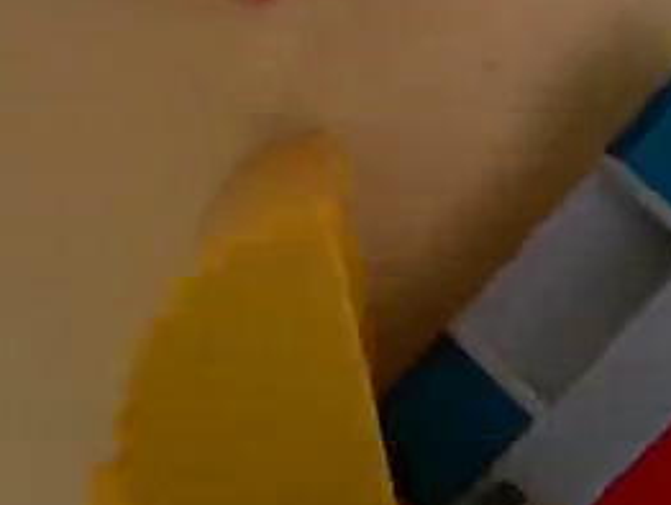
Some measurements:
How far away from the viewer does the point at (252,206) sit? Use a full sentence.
The range from the camera to the point at (252,206) is 83 mm.
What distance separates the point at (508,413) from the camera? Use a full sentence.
The image puts the point at (508,413) at a depth of 92 mm.
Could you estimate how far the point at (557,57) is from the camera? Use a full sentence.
From the lens, the point at (557,57) is about 97 mm away.
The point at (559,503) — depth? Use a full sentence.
The distance from the camera to the point at (559,503) is 90 mm.
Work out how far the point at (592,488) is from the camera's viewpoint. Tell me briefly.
The point at (592,488) is at a depth of 90 mm.
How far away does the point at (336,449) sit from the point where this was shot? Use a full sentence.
The point at (336,449) appears at a camera distance of 77 mm.
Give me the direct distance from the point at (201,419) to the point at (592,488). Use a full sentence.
The straight-line distance between the point at (201,419) and the point at (592,488) is 36 mm.
